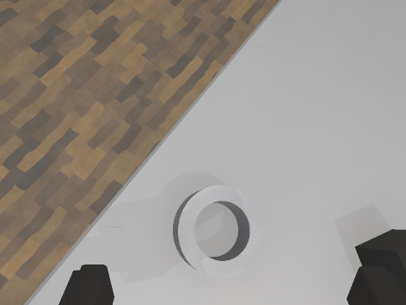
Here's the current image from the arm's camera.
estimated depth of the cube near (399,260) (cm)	17.7
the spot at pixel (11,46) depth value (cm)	107.0
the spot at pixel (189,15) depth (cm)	126.8
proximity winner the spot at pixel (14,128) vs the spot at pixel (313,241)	spot at pixel (313,241)
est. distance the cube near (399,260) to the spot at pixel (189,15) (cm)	126.8
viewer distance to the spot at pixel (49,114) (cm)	105.5
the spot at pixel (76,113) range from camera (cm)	107.8
